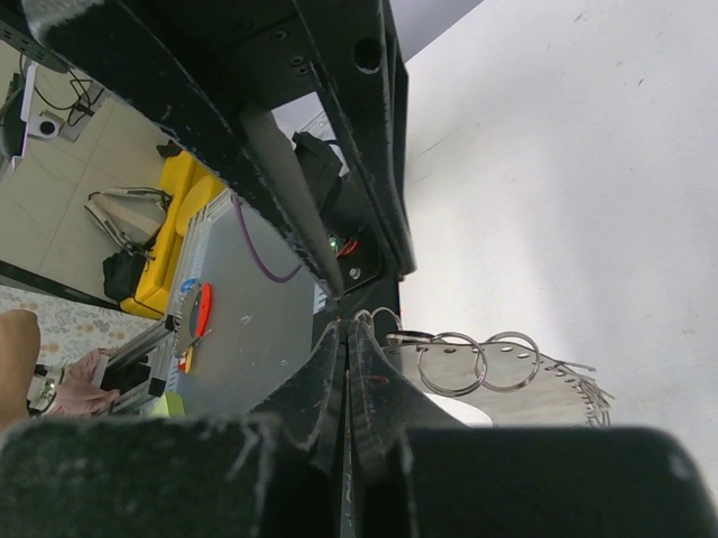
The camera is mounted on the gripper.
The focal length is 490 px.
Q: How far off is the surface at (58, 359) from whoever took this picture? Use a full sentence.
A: Seen from the camera, the surface at (58, 359) lies at a depth of 2379 millimeters.
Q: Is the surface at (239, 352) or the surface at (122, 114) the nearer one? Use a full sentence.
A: For the surface at (239, 352) versus the surface at (122, 114), closer to the camera is the surface at (239, 352).
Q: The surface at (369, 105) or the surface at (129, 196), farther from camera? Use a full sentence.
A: Of the surface at (369, 105) and the surface at (129, 196), the more distant from the viewpoint is the surface at (129, 196).
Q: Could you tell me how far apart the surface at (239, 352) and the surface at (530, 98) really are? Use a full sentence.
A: The vector from the surface at (239, 352) to the surface at (530, 98) has a length of 499 millimeters.
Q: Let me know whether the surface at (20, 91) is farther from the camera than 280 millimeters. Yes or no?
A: yes
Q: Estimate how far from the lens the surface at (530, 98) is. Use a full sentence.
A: Seen from the camera, the surface at (530, 98) lies at a depth of 502 millimeters.
